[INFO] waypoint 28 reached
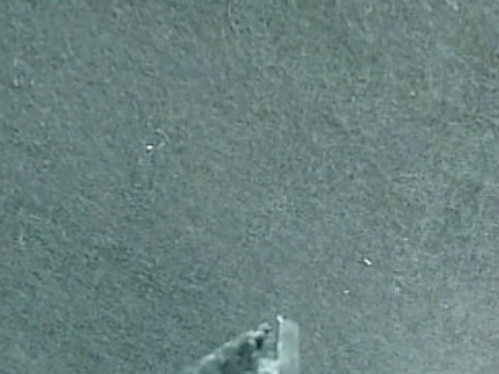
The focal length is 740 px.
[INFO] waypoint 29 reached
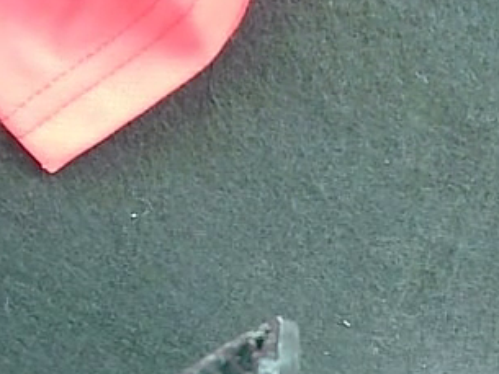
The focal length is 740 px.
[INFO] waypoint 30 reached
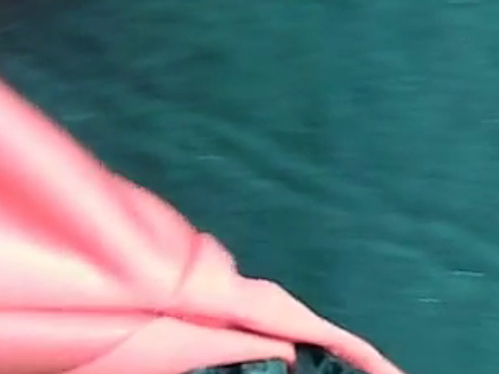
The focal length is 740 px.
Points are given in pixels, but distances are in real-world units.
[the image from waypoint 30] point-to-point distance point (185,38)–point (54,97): 3.3 cm
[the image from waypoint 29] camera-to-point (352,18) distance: 19.6 cm
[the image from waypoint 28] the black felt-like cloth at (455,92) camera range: 19.1 cm
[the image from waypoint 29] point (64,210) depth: 20.9 cm
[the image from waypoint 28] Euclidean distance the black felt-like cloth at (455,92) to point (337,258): 5.5 cm
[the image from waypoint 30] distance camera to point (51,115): 17.7 cm
